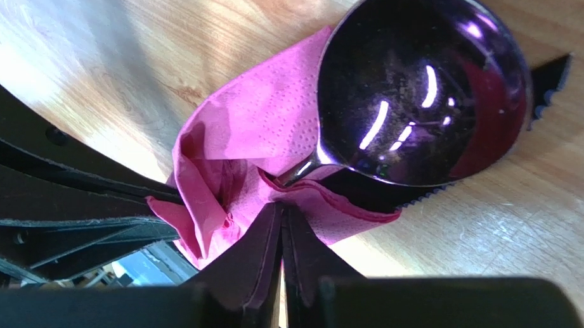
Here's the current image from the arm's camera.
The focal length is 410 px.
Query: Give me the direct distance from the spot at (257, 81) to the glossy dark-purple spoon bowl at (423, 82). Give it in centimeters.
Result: 5.1 centimetres
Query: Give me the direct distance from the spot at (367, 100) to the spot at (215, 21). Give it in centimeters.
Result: 5.9 centimetres
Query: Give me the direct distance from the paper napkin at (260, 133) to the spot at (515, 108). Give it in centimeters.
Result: 7.1 centimetres
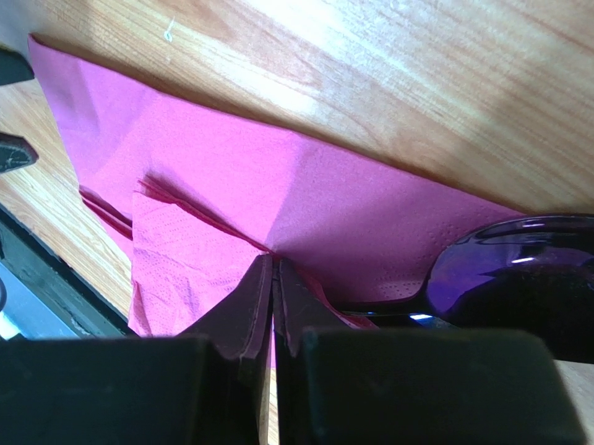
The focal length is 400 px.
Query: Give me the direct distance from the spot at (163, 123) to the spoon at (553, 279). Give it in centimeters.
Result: 12.4 centimetres
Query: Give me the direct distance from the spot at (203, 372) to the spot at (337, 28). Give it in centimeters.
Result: 8.1 centimetres
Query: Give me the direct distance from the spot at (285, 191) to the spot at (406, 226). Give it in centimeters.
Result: 3.8 centimetres
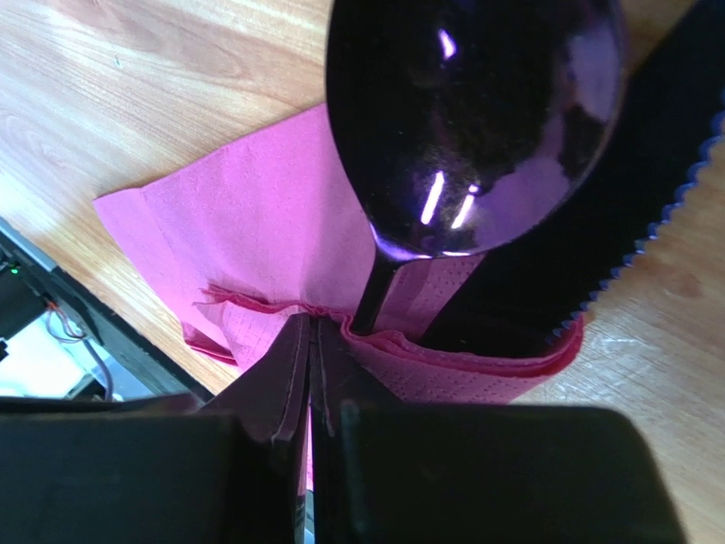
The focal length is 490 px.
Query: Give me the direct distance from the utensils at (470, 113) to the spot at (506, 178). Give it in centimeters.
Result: 1.0 centimetres
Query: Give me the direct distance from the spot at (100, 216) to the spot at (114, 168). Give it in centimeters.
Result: 5.3 centimetres
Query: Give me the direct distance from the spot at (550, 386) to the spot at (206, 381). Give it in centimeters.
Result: 25.8 centimetres
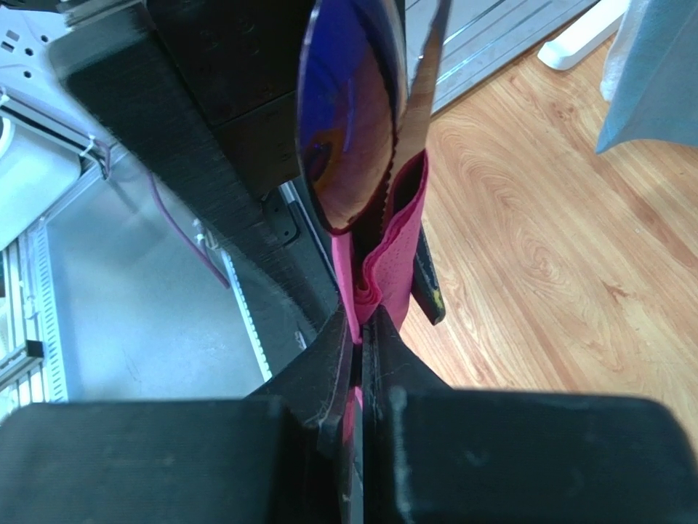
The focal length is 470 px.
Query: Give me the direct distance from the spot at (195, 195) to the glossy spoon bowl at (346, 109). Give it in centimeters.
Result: 6.0 centimetres
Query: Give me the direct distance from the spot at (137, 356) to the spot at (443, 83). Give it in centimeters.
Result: 55.4 centimetres
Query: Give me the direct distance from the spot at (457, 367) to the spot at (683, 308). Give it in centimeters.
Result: 20.2 centimetres
